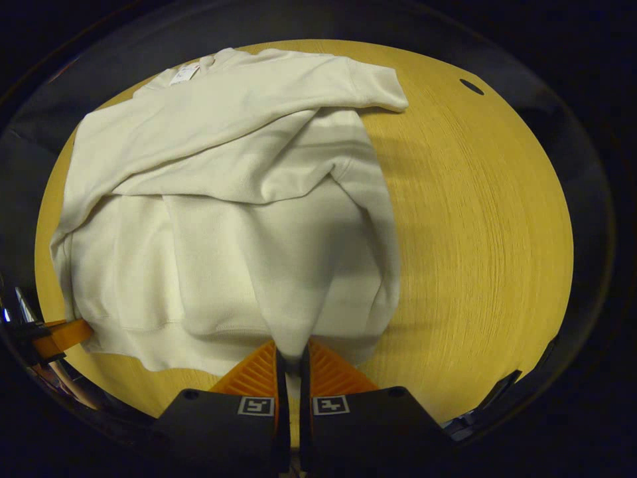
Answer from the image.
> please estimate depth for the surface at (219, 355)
approximately 12.4cm
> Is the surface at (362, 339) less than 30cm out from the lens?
yes
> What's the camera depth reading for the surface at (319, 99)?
approximately 14.3cm
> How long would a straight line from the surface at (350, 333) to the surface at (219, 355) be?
approximately 9.9cm
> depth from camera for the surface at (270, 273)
approximately 13.2cm
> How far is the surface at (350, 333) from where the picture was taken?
approximately 13.3cm
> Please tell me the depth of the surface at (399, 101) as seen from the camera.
approximately 15.6cm
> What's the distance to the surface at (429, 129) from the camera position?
approximately 17.8cm
